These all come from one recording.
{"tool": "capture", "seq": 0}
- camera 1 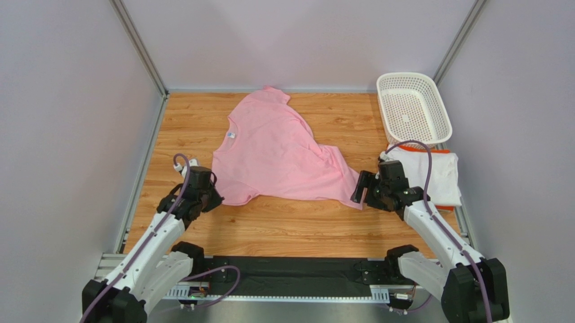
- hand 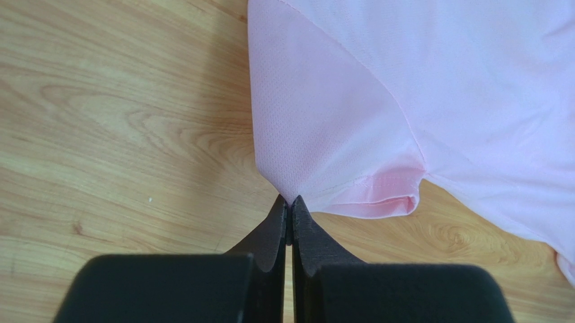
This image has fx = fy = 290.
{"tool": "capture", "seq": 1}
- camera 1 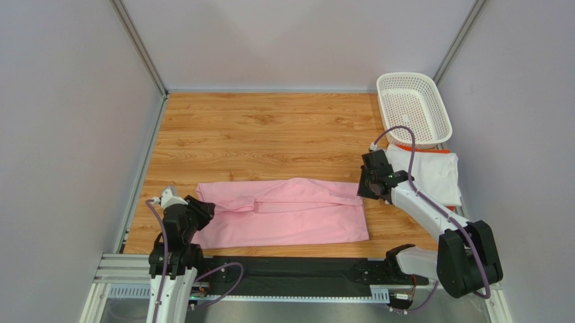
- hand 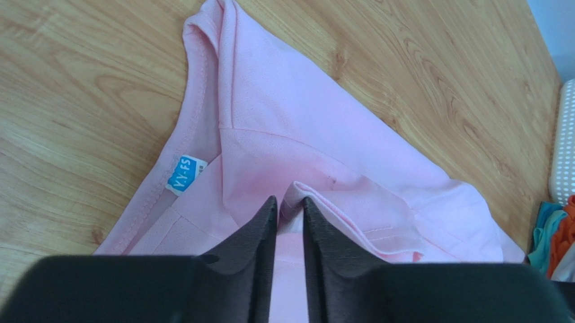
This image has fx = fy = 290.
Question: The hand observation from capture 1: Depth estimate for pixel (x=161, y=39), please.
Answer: It's 176 mm away.

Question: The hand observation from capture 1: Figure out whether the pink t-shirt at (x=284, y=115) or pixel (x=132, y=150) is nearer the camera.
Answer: Pixel (x=132, y=150) is closest.

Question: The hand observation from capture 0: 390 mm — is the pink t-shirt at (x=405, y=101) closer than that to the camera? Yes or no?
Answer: Yes

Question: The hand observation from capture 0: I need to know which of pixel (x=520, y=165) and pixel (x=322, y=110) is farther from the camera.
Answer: The more distant is pixel (x=520, y=165).

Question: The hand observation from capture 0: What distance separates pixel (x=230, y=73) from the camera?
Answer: It's 188 mm away.

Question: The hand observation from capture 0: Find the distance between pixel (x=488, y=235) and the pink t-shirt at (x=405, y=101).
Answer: Somewhere around 199 mm.

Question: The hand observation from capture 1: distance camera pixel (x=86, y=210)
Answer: The depth is 154 mm.

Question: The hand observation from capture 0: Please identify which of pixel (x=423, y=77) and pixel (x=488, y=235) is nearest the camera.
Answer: Should be pixel (x=423, y=77).

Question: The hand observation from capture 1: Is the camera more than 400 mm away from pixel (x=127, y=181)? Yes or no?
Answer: No

